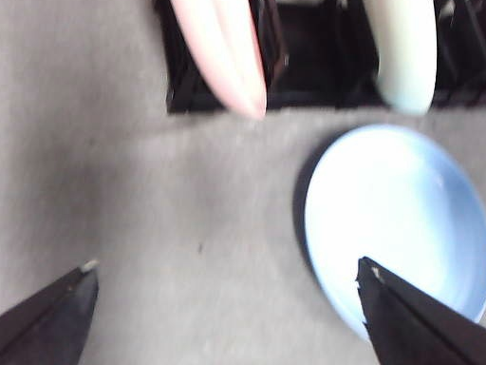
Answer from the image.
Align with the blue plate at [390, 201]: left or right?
right
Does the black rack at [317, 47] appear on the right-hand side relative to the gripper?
Yes.
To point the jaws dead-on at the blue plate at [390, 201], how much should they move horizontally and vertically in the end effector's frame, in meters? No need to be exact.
right by 0.16, down by 0.11
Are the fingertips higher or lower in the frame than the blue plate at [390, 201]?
Lower.
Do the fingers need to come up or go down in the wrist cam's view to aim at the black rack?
up
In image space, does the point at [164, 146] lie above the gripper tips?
Yes.
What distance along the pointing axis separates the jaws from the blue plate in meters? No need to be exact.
0.28
